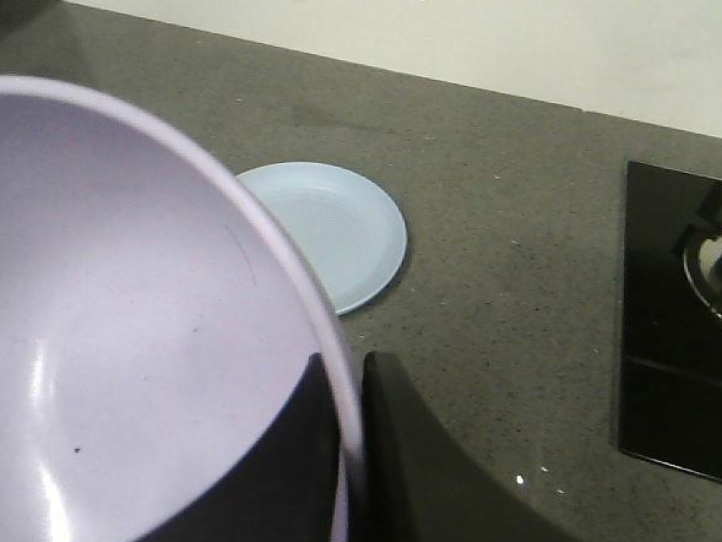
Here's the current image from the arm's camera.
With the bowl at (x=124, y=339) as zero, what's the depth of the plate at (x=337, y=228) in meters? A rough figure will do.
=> 0.48
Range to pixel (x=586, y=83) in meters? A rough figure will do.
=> 0.82
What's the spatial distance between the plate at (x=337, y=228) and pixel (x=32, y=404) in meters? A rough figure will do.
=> 0.49
